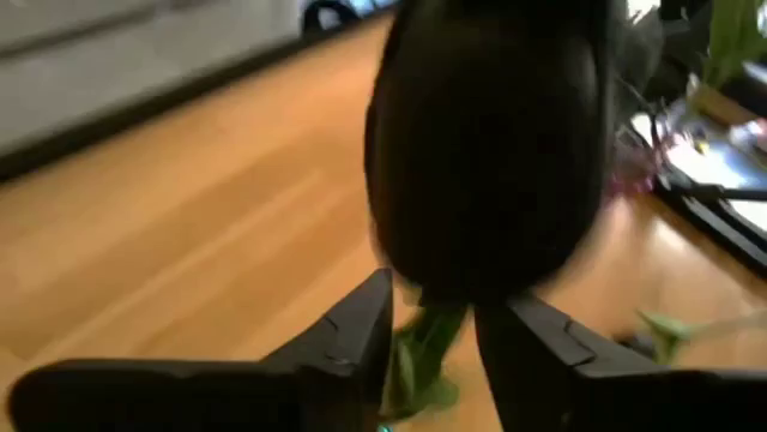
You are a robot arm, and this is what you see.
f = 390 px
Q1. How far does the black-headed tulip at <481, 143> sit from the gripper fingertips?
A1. It measures 0.051 metres.

